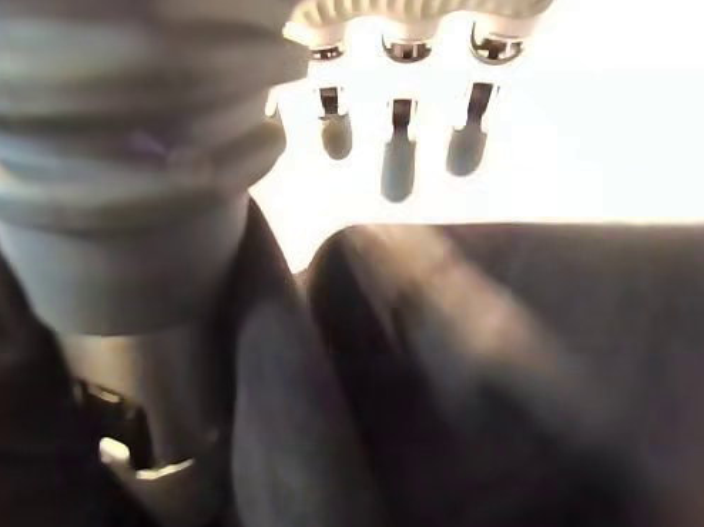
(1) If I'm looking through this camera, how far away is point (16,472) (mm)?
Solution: 77 mm.
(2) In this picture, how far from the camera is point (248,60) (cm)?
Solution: 6.4 cm.
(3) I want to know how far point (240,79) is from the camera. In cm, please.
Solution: 6.4 cm.
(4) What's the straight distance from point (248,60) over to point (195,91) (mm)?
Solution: 10 mm.
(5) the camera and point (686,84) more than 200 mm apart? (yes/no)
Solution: Yes.
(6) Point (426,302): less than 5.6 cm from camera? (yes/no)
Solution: No.
